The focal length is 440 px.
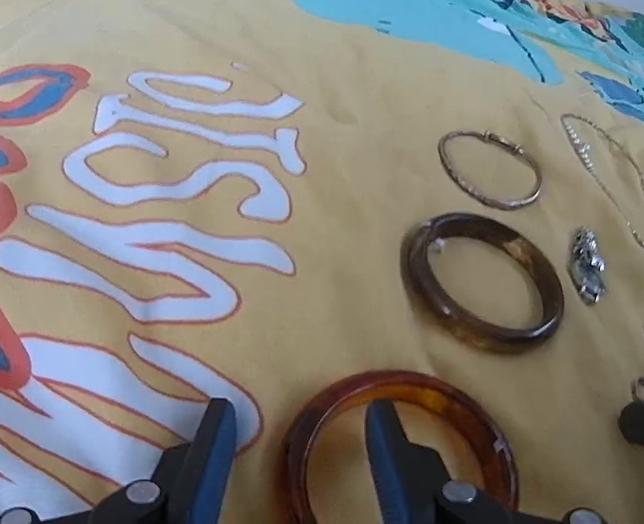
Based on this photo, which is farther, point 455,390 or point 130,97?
point 130,97

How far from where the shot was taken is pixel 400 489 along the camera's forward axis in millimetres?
79

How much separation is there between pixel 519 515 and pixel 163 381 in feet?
0.332

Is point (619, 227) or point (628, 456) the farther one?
point (619, 227)

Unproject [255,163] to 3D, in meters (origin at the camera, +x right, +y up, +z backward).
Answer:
(-0.032, 0.048, -0.204)

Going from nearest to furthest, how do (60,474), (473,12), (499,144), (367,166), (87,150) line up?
1. (60,474)
2. (87,150)
3. (367,166)
4. (499,144)
5. (473,12)

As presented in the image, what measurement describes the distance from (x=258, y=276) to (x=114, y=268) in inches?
2.09

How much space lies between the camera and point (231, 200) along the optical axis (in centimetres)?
18.3

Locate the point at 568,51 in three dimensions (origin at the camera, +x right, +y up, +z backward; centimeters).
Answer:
(34.8, 30.2, -49.0)

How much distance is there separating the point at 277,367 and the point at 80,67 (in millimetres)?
260

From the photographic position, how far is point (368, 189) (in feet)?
0.682

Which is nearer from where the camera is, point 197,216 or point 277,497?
point 277,497

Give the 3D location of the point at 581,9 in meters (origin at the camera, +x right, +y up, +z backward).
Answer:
(0.680, 0.672, -0.847)

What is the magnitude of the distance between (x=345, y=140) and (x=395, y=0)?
35.8cm

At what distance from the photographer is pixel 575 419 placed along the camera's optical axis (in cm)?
14.1

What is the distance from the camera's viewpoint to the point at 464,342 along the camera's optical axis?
15.8cm

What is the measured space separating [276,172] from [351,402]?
118 millimetres

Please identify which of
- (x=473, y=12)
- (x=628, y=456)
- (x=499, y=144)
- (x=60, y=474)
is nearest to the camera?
(x=60, y=474)

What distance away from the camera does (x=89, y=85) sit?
0.233 meters

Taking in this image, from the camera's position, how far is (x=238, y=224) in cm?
17.3

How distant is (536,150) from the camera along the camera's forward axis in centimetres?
27.4

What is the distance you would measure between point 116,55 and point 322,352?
26.5 centimetres

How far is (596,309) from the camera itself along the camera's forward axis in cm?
18.7
